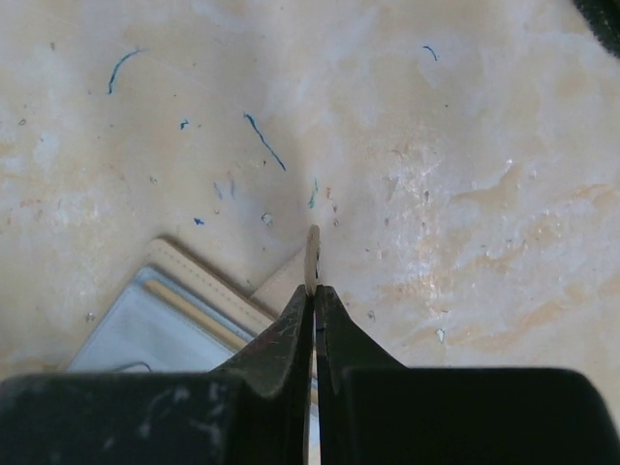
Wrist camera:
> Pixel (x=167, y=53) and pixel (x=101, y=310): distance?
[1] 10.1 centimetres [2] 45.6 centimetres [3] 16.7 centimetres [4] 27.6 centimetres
1
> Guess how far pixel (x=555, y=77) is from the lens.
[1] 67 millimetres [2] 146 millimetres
2
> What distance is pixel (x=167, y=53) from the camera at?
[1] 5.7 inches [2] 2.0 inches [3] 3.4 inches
1
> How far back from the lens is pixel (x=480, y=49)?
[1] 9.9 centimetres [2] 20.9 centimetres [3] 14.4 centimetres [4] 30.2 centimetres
3
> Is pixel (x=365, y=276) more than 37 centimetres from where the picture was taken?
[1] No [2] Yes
1
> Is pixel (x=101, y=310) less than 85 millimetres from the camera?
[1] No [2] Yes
1
